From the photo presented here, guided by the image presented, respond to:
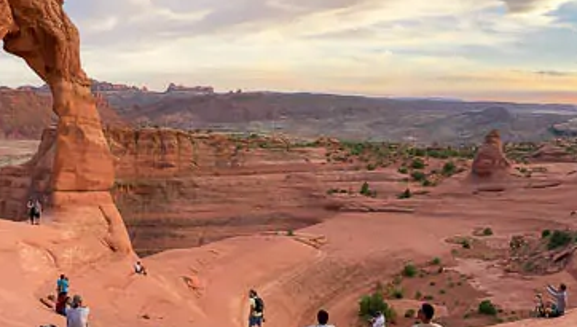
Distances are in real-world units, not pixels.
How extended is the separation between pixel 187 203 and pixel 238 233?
381 centimetres

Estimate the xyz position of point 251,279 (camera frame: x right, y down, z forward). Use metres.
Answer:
(-1.42, 4.72, 26.88)

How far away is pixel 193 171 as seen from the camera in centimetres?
4393

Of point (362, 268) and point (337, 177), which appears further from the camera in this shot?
point (337, 177)

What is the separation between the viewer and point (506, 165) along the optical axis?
47.2 m

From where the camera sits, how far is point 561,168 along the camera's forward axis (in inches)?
1943

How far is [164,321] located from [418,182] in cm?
3289

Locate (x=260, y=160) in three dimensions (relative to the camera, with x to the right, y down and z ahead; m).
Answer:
(-1.84, -0.21, 47.58)

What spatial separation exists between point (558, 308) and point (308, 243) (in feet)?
64.8

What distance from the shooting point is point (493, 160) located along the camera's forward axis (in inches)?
1830

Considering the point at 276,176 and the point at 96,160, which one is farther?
the point at 276,176

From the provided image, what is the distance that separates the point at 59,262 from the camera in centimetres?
1988

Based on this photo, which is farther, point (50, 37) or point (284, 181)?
point (284, 181)

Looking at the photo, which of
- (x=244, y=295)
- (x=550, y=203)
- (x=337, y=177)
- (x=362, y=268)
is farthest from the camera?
(x=337, y=177)

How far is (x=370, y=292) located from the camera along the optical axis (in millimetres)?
27713

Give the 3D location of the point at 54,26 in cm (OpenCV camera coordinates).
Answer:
(-741, -443, 2252)

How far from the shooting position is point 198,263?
26573 mm

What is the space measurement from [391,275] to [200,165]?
61.8 feet

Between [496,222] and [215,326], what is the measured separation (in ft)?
81.0

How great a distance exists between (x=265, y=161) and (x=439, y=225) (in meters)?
14.2

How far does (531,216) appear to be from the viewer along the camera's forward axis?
39226 millimetres

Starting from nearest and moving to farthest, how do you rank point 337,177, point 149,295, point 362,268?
point 149,295
point 362,268
point 337,177

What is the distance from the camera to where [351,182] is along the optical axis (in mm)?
47446
